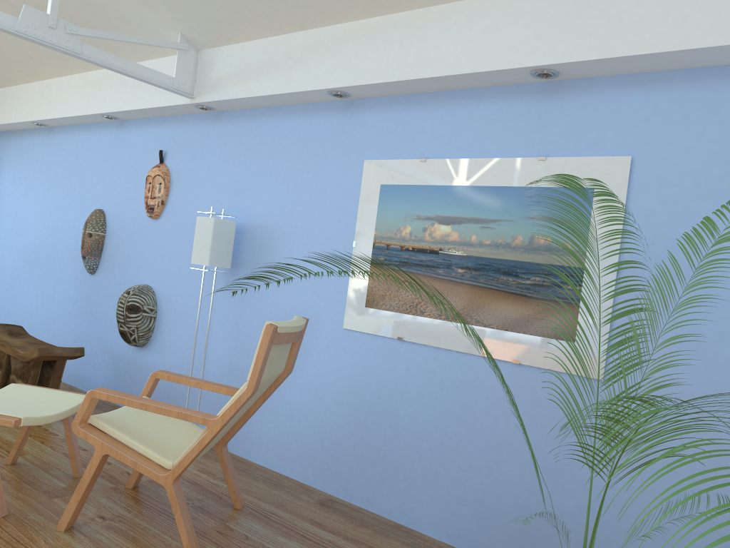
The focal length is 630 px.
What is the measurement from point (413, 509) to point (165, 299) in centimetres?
239

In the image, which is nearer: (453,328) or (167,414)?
(167,414)

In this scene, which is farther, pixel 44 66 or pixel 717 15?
pixel 44 66

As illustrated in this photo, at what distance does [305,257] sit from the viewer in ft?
12.2

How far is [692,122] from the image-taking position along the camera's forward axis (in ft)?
8.19

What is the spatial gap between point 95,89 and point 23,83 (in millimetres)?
1282

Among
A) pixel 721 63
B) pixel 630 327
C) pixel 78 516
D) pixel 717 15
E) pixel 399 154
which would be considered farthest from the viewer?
pixel 399 154

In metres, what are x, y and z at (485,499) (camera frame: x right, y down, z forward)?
(0.55, 1.04, 2.91)

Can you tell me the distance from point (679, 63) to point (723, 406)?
1329 mm

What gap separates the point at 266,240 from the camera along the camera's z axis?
12.9 feet

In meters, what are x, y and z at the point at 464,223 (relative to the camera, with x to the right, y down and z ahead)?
(0.48, -0.24, 3.08)

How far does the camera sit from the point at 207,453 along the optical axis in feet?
12.8

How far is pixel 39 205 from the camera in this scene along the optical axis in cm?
584

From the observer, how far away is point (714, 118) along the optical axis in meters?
2.45

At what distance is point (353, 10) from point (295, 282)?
154 cm

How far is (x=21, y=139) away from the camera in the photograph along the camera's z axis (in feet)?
20.3

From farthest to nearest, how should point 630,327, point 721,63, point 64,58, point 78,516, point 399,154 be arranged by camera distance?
point 64,58, point 399,154, point 78,516, point 721,63, point 630,327

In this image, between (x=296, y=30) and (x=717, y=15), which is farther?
(x=296, y=30)

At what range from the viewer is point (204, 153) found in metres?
4.39

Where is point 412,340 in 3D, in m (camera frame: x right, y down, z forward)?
(0.24, 0.34, 3.21)

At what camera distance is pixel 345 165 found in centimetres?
359

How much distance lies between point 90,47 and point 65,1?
2.88 ft

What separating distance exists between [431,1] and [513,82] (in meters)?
0.56
